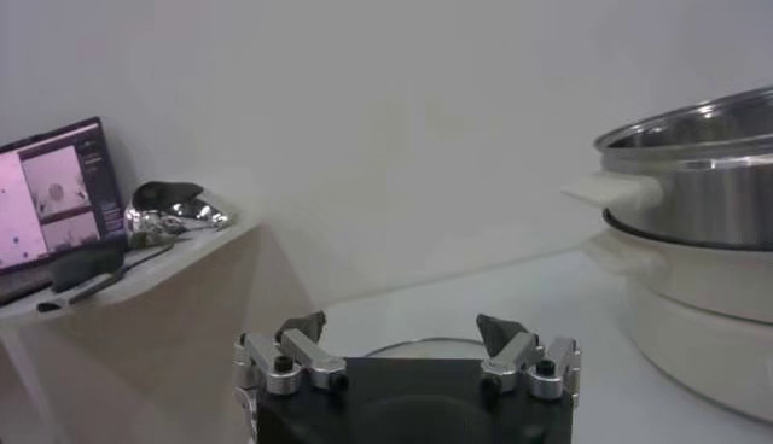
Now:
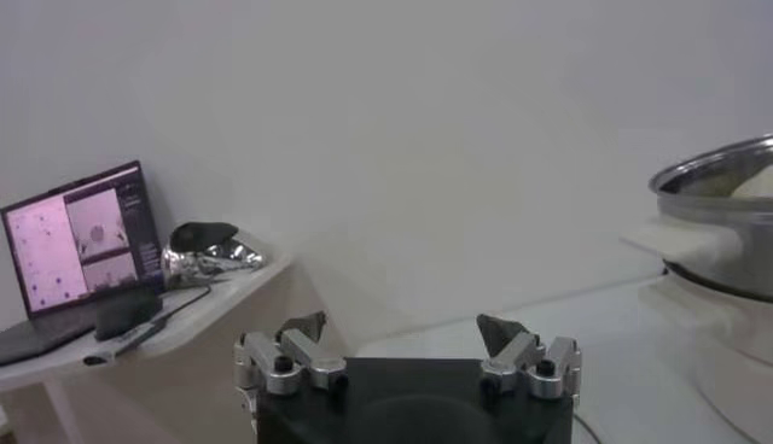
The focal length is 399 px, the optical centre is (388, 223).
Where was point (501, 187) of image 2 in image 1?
[466, 152]
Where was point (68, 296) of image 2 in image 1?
[26, 256]
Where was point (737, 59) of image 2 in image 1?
[692, 33]
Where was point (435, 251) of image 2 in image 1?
[400, 215]
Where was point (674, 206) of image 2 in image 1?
[614, 161]
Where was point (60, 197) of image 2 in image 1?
[15, 153]
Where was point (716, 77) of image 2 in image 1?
[673, 50]
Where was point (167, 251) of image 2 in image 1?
[129, 211]
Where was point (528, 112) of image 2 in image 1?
[494, 78]
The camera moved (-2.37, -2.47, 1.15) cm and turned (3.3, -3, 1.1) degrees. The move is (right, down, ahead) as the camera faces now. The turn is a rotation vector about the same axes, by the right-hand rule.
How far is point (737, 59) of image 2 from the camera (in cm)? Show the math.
Match in image 1: (692, 33)
Lens distortion: small
With the camera's turn undone = (692, 33) rotated by (-3.3, 3, -1.1) degrees = (714, 47)
Disparity in x = 714 − 737 = -23 px
Pixels from centre = 714 − 388 = 326 px
Depth = (focal length × move right − pixels from centre × move ahead) ÷ disparity = (399 × (-2.37) − 326 × 1.15) ÷ (-23) = (-945.63 − 374.9) ÷ (-23) = -1320.53 ÷ (-23) = 57.4 cm
